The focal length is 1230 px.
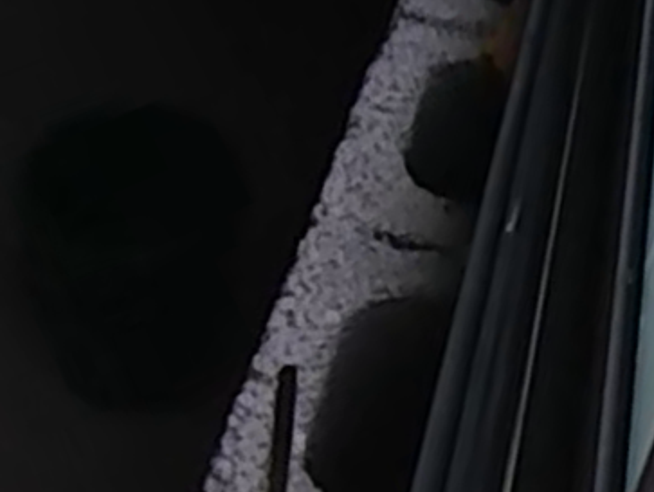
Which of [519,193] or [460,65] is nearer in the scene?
[519,193]

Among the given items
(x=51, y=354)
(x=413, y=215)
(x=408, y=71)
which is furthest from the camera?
(x=51, y=354)

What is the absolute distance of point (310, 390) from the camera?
504mm

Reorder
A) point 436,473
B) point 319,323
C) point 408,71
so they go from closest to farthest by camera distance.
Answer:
point 436,473 < point 319,323 < point 408,71

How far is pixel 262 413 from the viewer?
1.615 ft

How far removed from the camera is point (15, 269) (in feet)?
5.642

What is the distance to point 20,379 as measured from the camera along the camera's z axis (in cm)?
179.8

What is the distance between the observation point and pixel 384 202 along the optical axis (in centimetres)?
59.1

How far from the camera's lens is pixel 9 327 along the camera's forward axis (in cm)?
175.4

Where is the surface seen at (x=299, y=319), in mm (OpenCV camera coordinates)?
(-12, 32, 534)

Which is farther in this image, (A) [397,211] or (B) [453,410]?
(A) [397,211]

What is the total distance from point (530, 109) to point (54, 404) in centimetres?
136.5

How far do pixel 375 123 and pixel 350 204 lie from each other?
63 millimetres

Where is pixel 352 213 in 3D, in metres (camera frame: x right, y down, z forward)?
(0.012, -0.015, 0.584)

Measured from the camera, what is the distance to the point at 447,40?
69.3cm

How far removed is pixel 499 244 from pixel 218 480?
154 mm

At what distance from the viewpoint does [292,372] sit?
1.667 ft

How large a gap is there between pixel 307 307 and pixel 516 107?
14.2 cm

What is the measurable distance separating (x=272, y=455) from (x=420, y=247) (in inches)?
5.49

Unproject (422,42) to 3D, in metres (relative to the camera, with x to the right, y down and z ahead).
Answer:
(0.053, -0.113, 0.689)

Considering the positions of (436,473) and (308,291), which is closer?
(436,473)

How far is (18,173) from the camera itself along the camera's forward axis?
1.688 m

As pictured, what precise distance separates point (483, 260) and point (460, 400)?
0.251 feet
